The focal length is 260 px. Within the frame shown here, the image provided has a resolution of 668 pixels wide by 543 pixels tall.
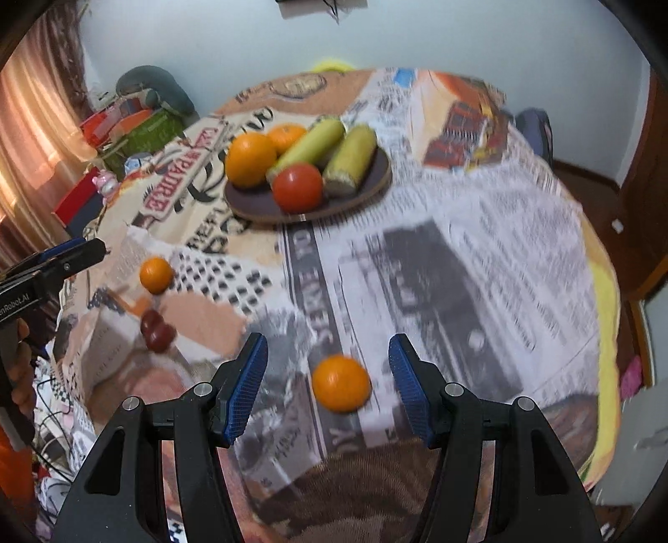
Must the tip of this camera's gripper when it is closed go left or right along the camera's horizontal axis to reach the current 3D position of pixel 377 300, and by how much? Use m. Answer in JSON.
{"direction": "right", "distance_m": 0.036}

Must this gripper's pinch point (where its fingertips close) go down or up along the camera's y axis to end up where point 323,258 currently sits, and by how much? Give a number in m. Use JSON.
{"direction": "up", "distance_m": 0.052}

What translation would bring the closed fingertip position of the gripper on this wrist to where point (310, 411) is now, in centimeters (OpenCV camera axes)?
(-1.1, 4.8, 1.7)

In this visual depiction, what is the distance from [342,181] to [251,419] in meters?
0.210

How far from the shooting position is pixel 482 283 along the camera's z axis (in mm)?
176

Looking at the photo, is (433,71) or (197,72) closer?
(433,71)

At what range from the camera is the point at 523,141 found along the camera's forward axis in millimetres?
311

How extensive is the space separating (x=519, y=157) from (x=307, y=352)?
1.184 feet

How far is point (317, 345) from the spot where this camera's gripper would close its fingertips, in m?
0.045

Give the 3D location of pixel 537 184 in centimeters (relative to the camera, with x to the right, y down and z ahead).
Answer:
(25.9, -11.3, 22.2)

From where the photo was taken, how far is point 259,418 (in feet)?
0.460

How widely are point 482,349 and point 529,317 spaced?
5.1 cm

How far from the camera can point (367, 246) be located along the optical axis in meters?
0.215

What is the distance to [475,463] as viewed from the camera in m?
0.043

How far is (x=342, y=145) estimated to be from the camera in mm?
255

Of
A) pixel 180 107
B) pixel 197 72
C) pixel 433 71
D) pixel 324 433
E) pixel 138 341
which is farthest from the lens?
pixel 180 107

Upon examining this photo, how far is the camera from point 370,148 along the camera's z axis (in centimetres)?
25.9

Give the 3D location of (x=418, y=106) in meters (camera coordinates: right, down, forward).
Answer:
(0.160, -0.297, 0.358)

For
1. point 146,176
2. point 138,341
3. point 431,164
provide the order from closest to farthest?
1. point 138,341
2. point 431,164
3. point 146,176

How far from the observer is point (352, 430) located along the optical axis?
13.7 cm

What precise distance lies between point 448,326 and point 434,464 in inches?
3.72

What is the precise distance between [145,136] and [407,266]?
62.53 inches

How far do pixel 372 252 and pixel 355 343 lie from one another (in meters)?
0.080

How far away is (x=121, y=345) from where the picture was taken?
0.185 metres

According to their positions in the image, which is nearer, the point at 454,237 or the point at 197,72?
the point at 454,237

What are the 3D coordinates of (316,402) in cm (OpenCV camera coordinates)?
(-0.6, 8.0, 15.0)

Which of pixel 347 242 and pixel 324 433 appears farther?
pixel 347 242
